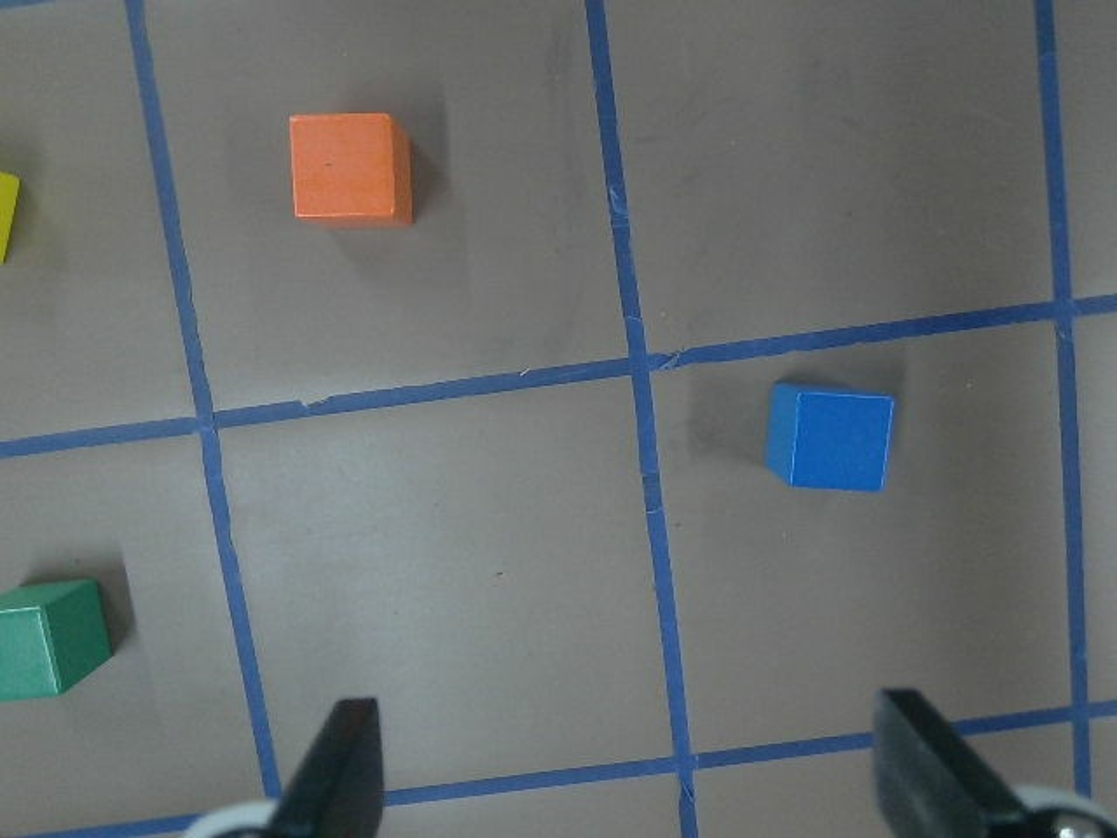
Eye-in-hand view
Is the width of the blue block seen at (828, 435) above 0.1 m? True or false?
false
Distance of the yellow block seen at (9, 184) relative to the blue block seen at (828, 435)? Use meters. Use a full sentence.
As the crow flies, the blue block seen at (828, 435) to the yellow block seen at (9, 184) is 0.444 m.
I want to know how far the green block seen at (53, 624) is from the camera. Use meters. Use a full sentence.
The distance from the camera to the green block seen at (53, 624) comes out to 0.423 m.
